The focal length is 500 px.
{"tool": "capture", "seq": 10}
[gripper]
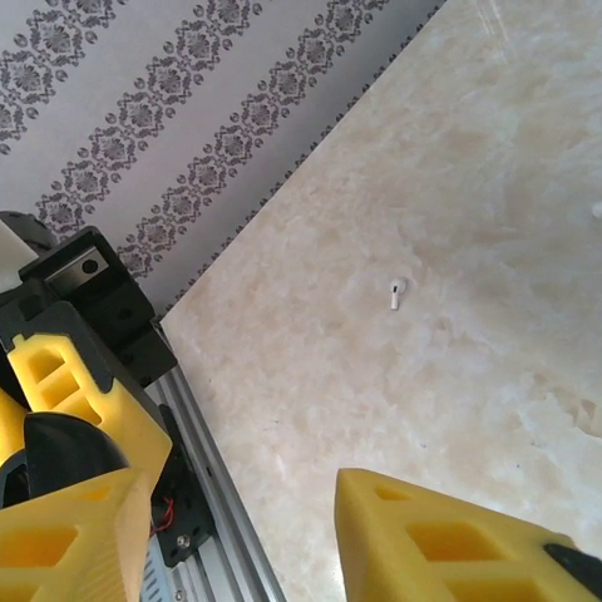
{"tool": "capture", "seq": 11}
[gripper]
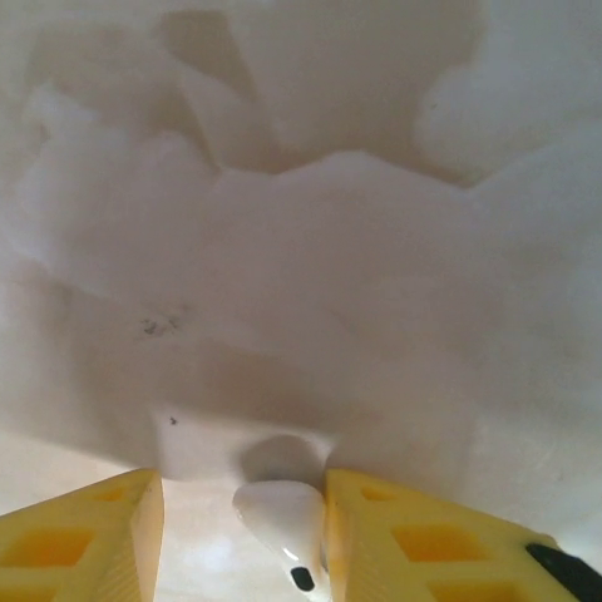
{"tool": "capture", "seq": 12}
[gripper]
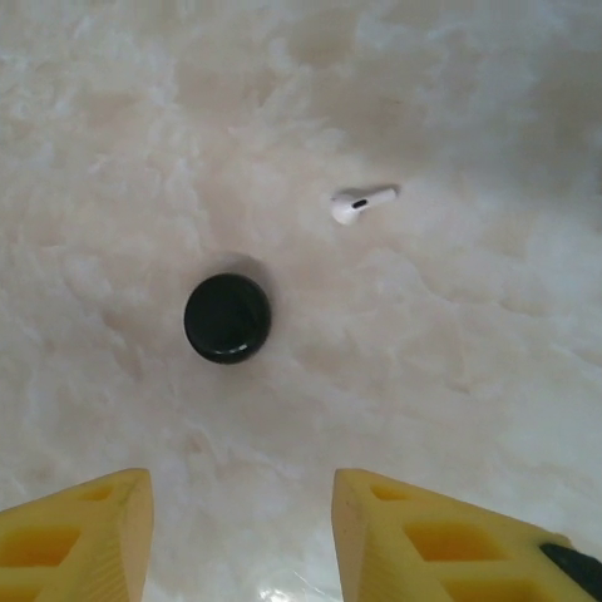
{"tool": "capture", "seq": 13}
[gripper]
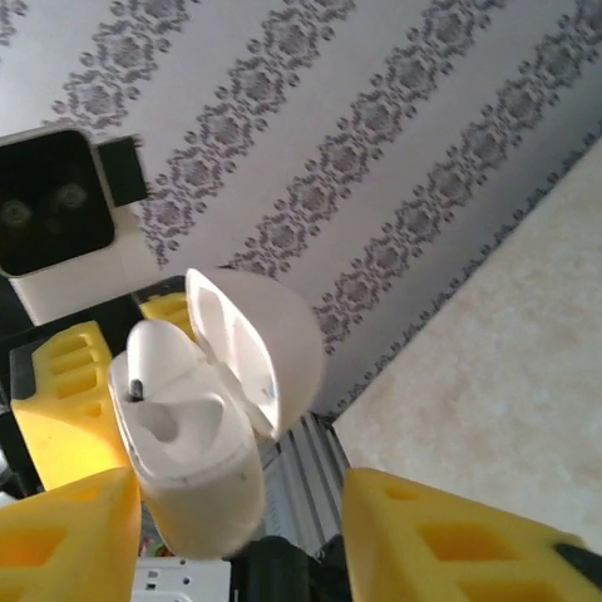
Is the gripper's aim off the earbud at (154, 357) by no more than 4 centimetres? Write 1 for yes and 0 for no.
1
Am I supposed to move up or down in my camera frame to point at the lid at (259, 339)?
Up in the wrist-cam view.
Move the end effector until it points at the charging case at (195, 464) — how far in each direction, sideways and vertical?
0.8 centimetres left and 1.6 centimetres up, then it's aligned.
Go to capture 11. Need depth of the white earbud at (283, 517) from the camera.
9.1 centimetres from the camera.
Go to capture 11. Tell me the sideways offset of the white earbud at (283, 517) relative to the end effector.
Looks like 0.8 centimetres right.
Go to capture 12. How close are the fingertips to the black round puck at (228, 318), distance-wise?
Roughly 17.0 centimetres.
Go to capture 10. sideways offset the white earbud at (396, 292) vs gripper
About 15.8 centimetres right, I think.
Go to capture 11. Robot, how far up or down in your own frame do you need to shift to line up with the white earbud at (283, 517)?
Target offset 0.2 centimetres down.
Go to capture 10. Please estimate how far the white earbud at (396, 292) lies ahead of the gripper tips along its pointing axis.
Roughly 38.0 centimetres ahead of the tips.
